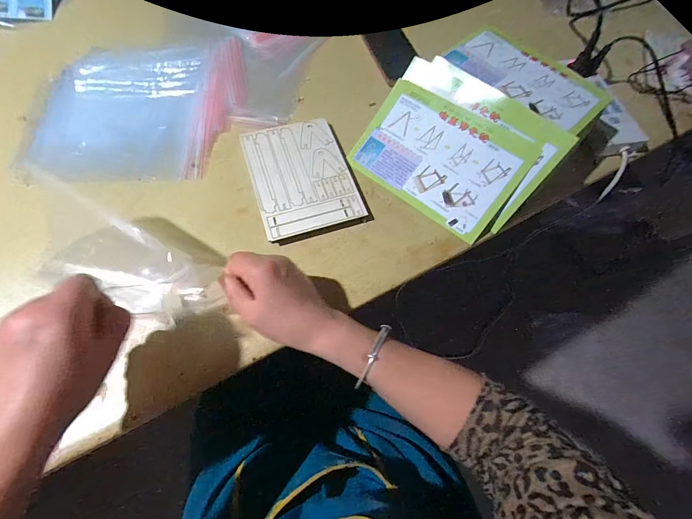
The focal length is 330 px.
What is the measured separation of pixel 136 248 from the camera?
1.289ft

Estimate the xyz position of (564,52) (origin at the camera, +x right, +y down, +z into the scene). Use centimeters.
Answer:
(37.1, -35.2, 55.5)

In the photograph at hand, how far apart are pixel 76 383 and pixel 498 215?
0.471 meters

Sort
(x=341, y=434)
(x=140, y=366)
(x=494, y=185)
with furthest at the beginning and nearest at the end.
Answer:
(x=341, y=434) → (x=494, y=185) → (x=140, y=366)

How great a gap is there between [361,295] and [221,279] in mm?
158

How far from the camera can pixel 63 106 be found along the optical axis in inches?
18.81

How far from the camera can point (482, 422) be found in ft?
0.938

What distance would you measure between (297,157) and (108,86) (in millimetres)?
322

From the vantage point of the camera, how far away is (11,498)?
22.0 cm

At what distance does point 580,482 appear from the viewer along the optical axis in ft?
0.748

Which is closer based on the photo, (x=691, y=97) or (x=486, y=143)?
(x=486, y=143)

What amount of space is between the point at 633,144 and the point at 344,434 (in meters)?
0.613

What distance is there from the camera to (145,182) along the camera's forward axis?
43.5 cm

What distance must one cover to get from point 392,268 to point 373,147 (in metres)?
0.185

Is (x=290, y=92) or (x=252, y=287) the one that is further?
(x=290, y=92)

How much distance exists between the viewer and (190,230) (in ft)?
1.368

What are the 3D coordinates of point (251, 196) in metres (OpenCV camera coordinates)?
(-0.127, -0.084, 0.442)

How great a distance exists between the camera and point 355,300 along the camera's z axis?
1.278 ft

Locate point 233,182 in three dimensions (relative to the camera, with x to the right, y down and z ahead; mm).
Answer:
(-155, -106, 452)

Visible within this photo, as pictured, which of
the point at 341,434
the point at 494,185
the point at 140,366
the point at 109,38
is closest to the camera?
the point at 140,366

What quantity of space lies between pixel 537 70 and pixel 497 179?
0.566 feet

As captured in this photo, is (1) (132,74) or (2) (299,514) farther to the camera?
(1) (132,74)

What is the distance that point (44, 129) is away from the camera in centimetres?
45.8
